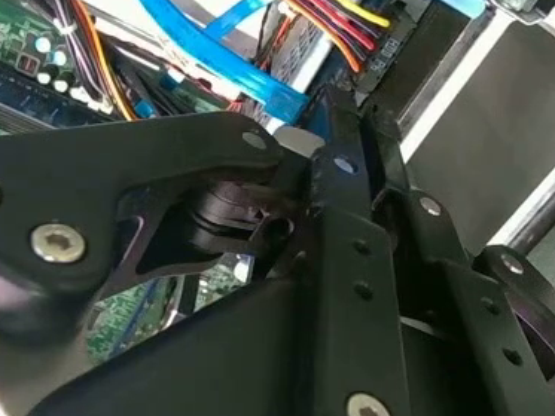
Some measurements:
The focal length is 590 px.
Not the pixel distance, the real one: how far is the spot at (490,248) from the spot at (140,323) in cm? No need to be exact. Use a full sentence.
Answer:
A string stretched from the spot at (490,248) to the spot at (140,323) would measure 30 cm.
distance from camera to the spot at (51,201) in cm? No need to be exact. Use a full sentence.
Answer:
The distance between the camera and the spot at (51,201) comes out to 8 cm.
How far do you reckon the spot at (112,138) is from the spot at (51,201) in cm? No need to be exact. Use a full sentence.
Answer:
The segment joining the spot at (112,138) and the spot at (51,201) has a length of 2 cm.
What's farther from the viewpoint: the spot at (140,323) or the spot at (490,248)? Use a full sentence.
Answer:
Between the spot at (140,323) and the spot at (490,248), the object deeper in the scene is the spot at (140,323).
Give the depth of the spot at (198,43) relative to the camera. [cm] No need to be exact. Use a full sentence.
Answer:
The estimated depth of the spot at (198,43) from the camera is 16 cm.
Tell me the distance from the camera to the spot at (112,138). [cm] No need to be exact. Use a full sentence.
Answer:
Judging by eye, the spot at (112,138) is 10 cm from the camera.
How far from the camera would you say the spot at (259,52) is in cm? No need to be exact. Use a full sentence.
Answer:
Relative to the camera, the spot at (259,52) sits at a depth of 27 cm.
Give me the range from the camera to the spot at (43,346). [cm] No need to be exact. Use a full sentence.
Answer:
From the lens, the spot at (43,346) is about 7 cm away.
